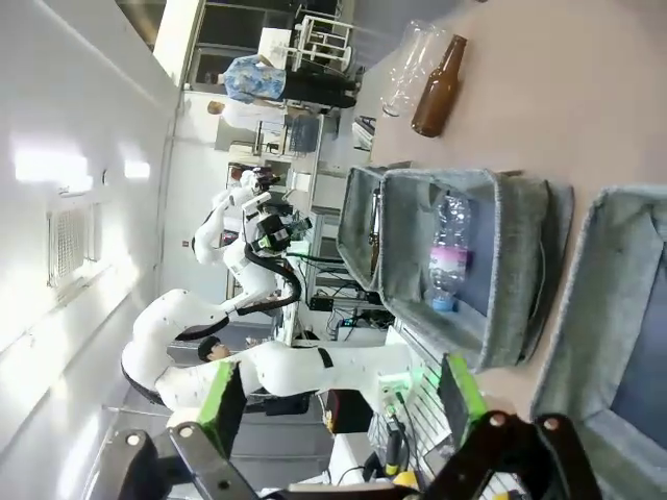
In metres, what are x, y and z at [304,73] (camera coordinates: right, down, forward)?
(-0.299, -1.962, 3.694)

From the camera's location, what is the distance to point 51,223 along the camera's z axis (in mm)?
2133

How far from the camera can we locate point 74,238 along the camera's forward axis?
8.278 feet

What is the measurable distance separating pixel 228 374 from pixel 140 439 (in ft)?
0.147

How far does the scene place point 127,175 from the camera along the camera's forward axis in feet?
12.001

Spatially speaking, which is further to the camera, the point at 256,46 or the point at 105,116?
the point at 256,46

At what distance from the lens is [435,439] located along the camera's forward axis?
0.780 m

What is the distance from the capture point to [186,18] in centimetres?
440.6

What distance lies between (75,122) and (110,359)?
2.398 meters

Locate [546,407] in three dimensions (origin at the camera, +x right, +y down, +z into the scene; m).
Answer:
(0.188, 0.133, 0.275)

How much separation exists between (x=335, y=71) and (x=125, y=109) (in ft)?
7.727

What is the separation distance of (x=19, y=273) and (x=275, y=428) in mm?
2715

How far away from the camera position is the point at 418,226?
0.617 metres

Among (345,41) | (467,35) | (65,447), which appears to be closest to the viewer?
(467,35)

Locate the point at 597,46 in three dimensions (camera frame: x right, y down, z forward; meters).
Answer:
(0.292, -0.232, 0.291)

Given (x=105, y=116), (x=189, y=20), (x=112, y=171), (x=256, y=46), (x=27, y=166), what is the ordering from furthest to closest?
1. (x=256, y=46)
2. (x=189, y=20)
3. (x=112, y=171)
4. (x=105, y=116)
5. (x=27, y=166)

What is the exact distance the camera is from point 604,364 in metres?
0.273

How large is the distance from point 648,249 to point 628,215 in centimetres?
3.7

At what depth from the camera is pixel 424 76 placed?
0.702m

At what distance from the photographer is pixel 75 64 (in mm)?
2069

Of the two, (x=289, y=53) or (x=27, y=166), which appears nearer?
(x=27, y=166)

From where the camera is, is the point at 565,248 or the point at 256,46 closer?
the point at 565,248

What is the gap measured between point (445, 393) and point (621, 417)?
0.266m
